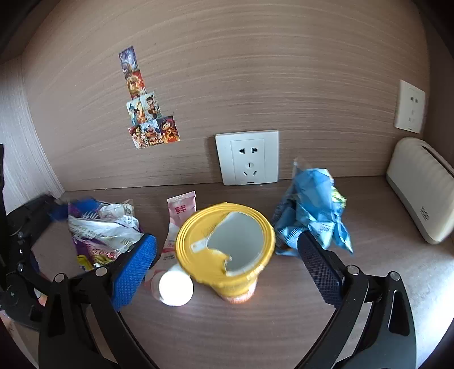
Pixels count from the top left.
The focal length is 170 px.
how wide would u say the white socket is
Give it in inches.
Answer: 3.4 inches
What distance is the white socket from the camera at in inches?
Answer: 9.5 inches
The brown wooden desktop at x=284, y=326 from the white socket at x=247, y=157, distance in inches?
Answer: 8.2 inches
